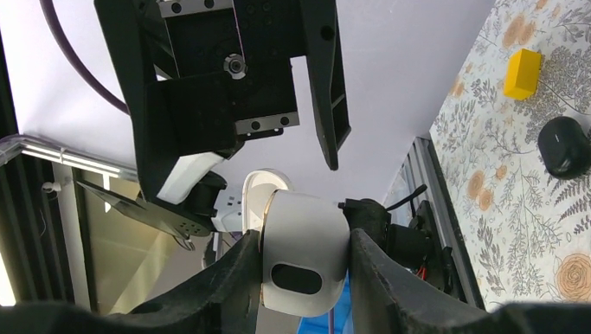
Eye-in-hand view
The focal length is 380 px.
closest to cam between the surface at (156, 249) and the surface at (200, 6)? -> It's the surface at (200, 6).
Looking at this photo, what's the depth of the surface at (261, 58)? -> The depth is 9 inches.
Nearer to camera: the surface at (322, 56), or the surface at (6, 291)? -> The surface at (322, 56), I think.
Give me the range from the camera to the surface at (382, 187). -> I'd estimate 35 inches.
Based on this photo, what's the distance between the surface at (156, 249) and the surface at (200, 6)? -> Around 146 inches, point to point.
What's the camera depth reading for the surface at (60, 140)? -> I'd say 38 inches.
